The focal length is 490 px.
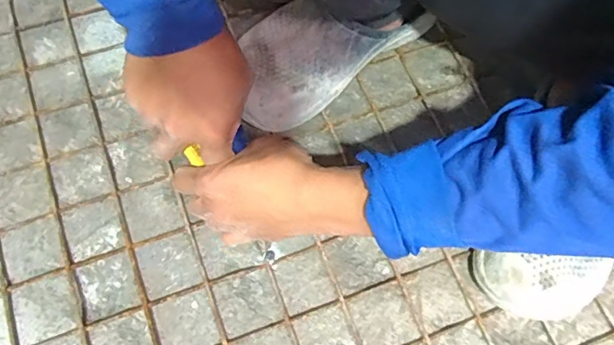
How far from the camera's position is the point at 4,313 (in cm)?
41.2

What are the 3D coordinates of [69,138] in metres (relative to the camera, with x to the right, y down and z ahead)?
(-0.239, -0.034, 0.483)

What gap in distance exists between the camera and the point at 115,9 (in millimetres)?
301

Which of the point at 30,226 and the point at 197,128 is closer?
the point at 197,128

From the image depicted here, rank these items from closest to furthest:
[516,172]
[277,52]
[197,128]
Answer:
[516,172], [197,128], [277,52]

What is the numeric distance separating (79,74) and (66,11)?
0.252 feet

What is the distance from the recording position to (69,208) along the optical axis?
45.2 centimetres

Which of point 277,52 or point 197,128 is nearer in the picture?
point 197,128

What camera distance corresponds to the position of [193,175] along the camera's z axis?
37.4 centimetres

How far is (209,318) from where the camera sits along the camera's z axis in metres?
0.429

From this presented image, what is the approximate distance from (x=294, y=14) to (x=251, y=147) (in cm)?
20.0

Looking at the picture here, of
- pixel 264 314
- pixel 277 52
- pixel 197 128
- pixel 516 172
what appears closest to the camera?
pixel 516 172

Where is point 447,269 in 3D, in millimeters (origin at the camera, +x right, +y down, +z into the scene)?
(129, 90, 462)

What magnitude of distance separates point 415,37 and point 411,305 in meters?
0.285

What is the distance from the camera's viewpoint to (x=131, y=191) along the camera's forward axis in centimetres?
46.2

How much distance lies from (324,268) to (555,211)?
24.3cm

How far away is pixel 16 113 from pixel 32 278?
176 millimetres

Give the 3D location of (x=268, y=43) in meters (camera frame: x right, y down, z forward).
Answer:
(-0.040, -0.128, 0.488)

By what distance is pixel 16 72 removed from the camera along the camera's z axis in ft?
1.629

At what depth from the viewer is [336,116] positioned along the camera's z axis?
0.516 metres

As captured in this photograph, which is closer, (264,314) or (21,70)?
(264,314)

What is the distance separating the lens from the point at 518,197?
257 millimetres

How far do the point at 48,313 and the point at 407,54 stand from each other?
44.0cm
